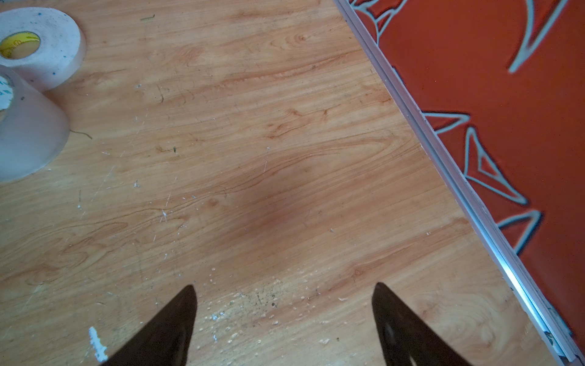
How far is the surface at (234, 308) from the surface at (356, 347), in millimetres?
114 mm

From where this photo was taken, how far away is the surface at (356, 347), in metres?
0.182 m

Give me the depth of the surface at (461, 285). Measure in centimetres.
20.9 cm

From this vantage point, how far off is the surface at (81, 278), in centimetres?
17.9 cm

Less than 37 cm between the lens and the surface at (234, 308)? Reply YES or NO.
YES

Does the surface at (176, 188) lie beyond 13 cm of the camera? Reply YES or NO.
YES

